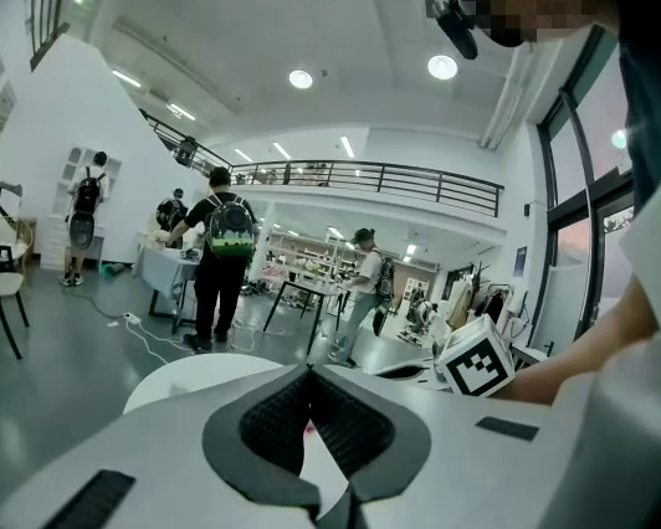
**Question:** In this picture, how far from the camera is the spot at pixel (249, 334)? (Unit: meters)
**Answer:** roughly 2.10 meters

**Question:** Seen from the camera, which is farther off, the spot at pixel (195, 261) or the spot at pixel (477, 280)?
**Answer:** the spot at pixel (477, 280)

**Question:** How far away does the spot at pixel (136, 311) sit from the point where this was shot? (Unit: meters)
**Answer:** roughly 1.44 meters

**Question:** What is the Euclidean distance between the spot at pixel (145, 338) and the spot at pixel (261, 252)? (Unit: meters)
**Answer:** roughly 3.98 meters

